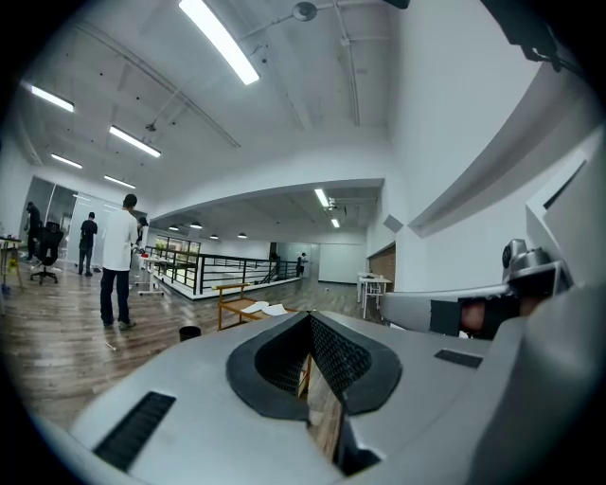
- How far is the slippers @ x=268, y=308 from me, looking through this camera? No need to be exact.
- 96 cm
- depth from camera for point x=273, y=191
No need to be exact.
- 224 cm
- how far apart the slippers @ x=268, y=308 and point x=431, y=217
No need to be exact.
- 157 cm
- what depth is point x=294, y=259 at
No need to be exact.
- 685 cm
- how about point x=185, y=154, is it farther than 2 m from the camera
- yes
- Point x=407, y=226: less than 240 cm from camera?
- yes
